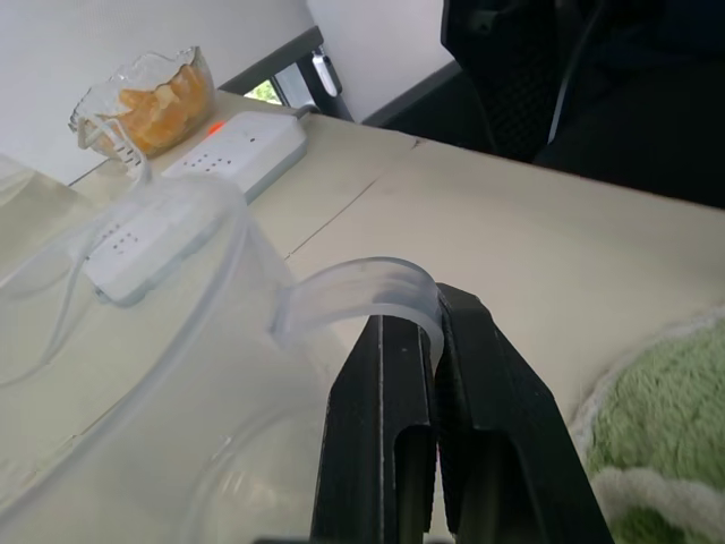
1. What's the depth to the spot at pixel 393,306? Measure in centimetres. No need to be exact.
It's about 8 centimetres away.
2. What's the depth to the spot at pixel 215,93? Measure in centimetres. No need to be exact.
It's about 53 centimetres away.
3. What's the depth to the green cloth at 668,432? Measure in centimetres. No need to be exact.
It's about 10 centimetres away.
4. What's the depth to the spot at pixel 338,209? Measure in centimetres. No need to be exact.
It's about 27 centimetres away.
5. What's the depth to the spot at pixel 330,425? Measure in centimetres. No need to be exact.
It's about 6 centimetres away.
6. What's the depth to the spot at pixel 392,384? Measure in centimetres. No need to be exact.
It's about 6 centimetres away.
